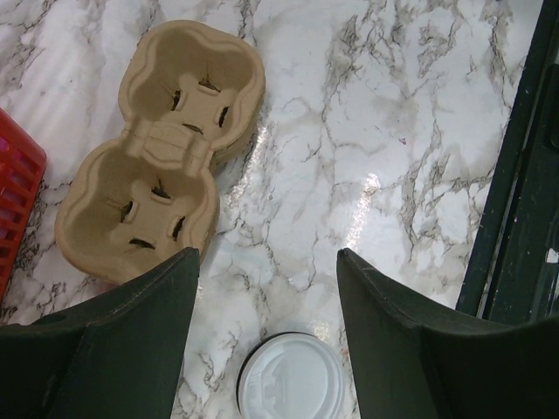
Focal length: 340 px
<question>how far is the loose lid seen at [293, 384] from the spot at [125, 233] in real life</question>
<answer>19.1cm</answer>
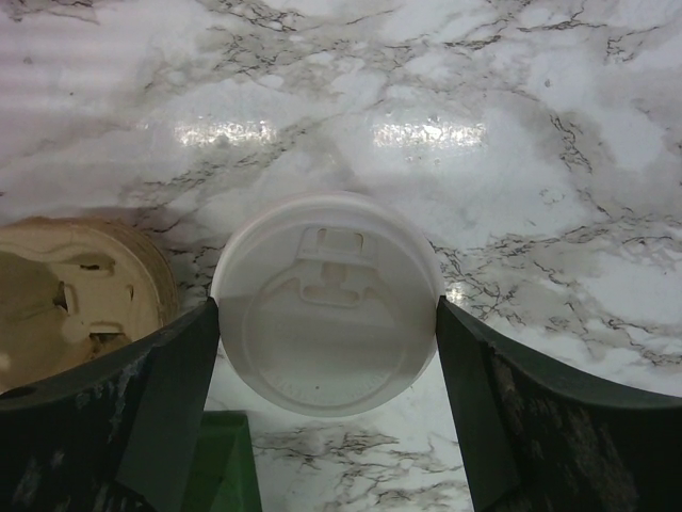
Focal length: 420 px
<question>how far is the spot at [241, 244] from the takeout coffee seen at [325, 309] in real life</question>
<answer>3.7cm</answer>
